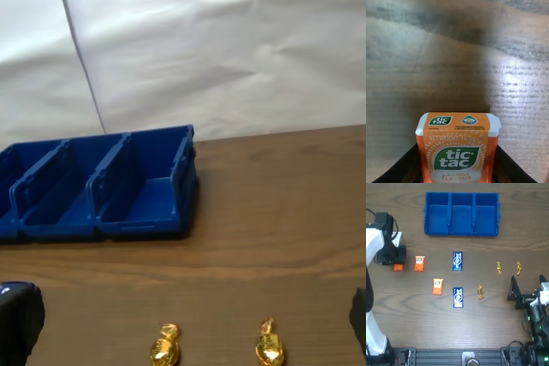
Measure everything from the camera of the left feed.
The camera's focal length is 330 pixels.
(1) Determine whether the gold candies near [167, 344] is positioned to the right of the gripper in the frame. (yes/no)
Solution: No.
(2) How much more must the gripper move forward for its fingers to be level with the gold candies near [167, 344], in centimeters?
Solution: 9.3 centimeters forward.
